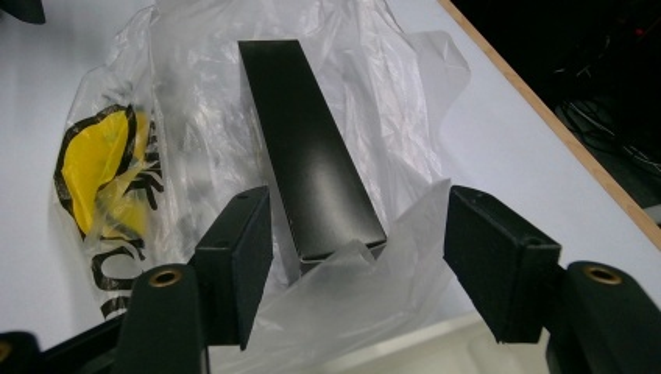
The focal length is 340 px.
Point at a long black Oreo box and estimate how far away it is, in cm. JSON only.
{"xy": [329, 209], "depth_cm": 17.9}
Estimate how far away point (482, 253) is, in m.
0.080
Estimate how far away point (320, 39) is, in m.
0.307
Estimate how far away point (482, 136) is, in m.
0.336
